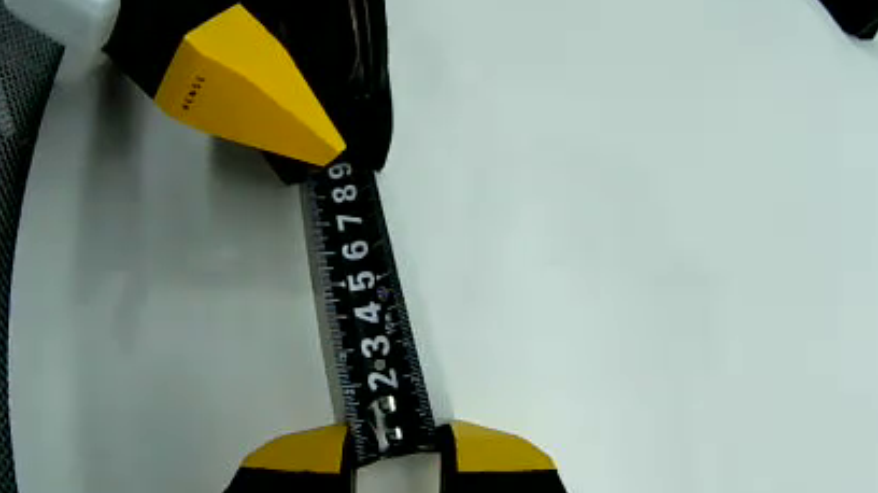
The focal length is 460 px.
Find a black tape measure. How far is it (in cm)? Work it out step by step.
Pixel: (362, 313)
Edges: (320, 321), (403, 301)
Size in the image = √((403 − 320)² + (321 − 301)²) = 85 px
Actual size ≈ 2.3 cm
Depth = focal length × actual size ÷ size in the image = 460 × 2.3 ÷ 85 = 12.4 cm
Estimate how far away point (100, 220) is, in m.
0.149
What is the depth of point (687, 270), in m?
0.142
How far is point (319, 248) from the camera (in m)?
0.129
